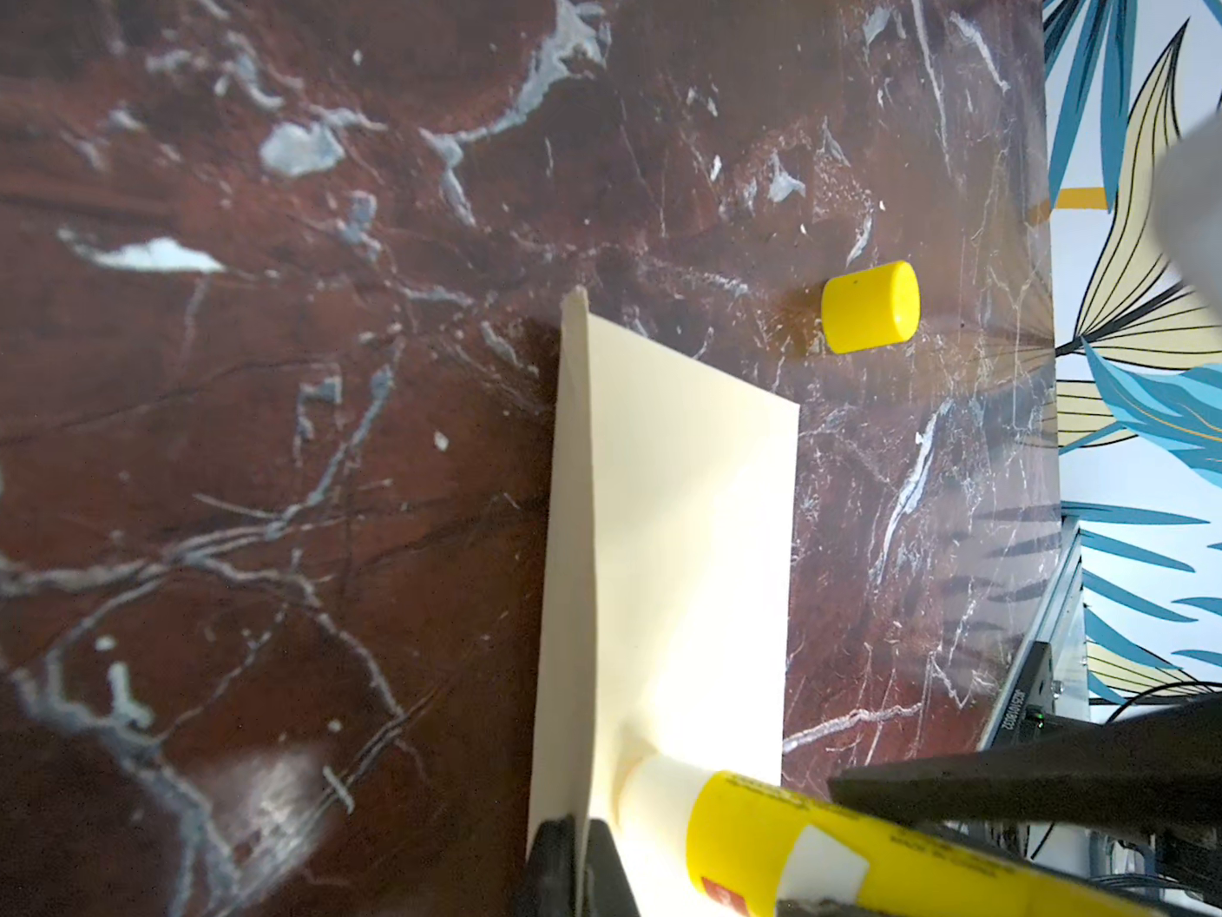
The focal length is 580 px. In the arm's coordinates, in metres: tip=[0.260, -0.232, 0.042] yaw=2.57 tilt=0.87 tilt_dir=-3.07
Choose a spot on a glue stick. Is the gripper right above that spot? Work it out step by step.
Glue stick: at (865, 860)
Spot straight below the gripper: (476, 787)
Offset right in the image ≈ 0.040 m
Offset up in the image ≈ -0.005 m
Image right, in the arm's axes = (cos(yaw), sin(yaw)) = (cos(2.57), sin(2.57)) = (-0.841, 0.541)
Image up, in the arm's axes = (-sin(yaw), cos(yaw)) = (-0.541, -0.841)
Move = offset right × image right + offset up × image up = 0.040 × (-0.841, 0.541) + (-0.005) × (-0.541, -0.841) = (-0.031, 0.026) m
Target = tip + move = (0.260, -0.232) + (-0.031, 0.026) = (0.229, -0.206) m
Length of the move = √((-0.031)² + 0.026²) = 0.040 m
Lined up (within 0.02 m)? 0.040 ≥ 0.02, so no
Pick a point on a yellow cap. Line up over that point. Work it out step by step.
Yellow cap: at (870, 306)
Spot straight below the gripper: (476, 787)
Offset right in the image ≈ 0.146 m
Offset up in the image ≈ 0.117 m
Image right, in the arm's axes = (cos(yaw), sin(yaw)) = (cos(2.57), sin(2.57)) = (-0.841, 0.541)
Image up, in the arm's axes = (-sin(yaw), cos(yaw)) = (-0.541, -0.841)
Move = offset right × image right + offset up × image up = 0.146 × (-0.841, 0.541) + 0.117 × (-0.541, -0.841) = (-0.186, -0.019) m
Target = tip + move = (0.260, -0.232) + (-0.186, -0.019) = (0.074, -0.251) m
Length of the move = √((-0.186)² + (-0.019)²) = 0.187 m
Lined up already (within 0.02 m)? 0.187 ≥ 0.02, so no
